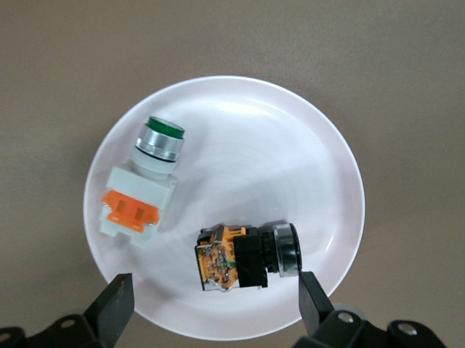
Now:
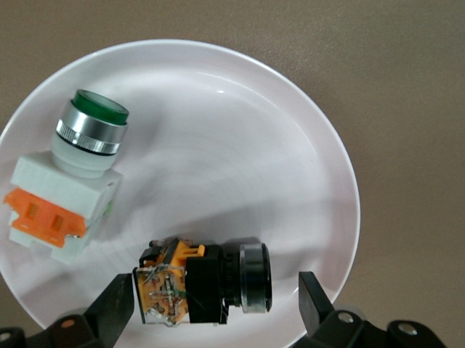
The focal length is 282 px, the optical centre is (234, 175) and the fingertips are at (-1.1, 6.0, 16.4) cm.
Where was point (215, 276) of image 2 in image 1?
[257, 248]
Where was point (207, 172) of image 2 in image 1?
[242, 171]
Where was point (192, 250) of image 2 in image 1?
[236, 231]
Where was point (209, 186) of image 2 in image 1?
[245, 182]
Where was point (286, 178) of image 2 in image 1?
[304, 172]
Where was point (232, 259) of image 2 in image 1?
[268, 236]
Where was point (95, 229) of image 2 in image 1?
[161, 220]
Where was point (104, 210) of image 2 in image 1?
[167, 205]
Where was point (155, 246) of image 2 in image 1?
[206, 232]
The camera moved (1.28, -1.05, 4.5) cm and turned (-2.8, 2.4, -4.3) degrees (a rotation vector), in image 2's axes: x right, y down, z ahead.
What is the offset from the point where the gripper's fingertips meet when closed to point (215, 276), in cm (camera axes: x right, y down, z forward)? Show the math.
Same point in image 1: (257, 248)
Lens distortion: small
Corrected for the turn = (257, 248) rotated by (2.8, -2.4, 4.3) degrees = (240, 234)
Shift in y = 234 - 276 = -42 px
Pixels from centre = 234 - 175 = 59 px
Depth = (focal length * move down - pixels from centre * move ahead) / shift = (282 * (-1.05) - 59 * 4.5) / (-42) = (-296.1 - 265.5) / (-42) = -561.6 / (-42) = 13.4 cm
Right of the camera = (x - centre x) * depth / focal length = (215 - 234) * 13.4 / 282 = -0.9 cm
Down from the camera = (y - centre y) * depth / focal length = (276 - 175) * 13.4 / 282 = 4.8 cm
From the fingertips = (right, down, depth) - fingertips = (-0.9, 4.8, 13.4) - (-1.1, 6.0, 16.4) = (0.2, -1.2, -3.0) cm
Is that point where the fingertips would close? maybe
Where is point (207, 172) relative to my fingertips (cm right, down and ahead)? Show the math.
Same point in image 1: (242, 171)
Lens distortion: small
Corrected for the turn = (242, 171) rotated by (2.8, -2.4, 4.3) degrees = (231, 157)
Shift in x = 231 - 207 = 24 px
Pixels from centre = 231 - 234 = -3 px
Depth = (focal length * move right - pixels from centre * move ahead) / shift = (282 * 1.28 - (-3) * 4.5) / 24 = (360.96 - (-13.5)) / 24 = 374.46 / 24 = 15.6 cm
Right of the camera = (x - centre x) * depth / focal length = (207 - 234) * 15.6 / 282 = -1.5 cm
Down from the camera = (y - centre y) * depth / focal length = (172 - 175) * 15.6 / 282 = -0.2 cm
From the fingertips = (right, down, depth) - fingertips = (-1.5, -0.2, 15.6) - (-1.1, 6.0, 16.4) = (-0.4, -6.2, -0.8) cm
Is that point where the fingertips would close? no
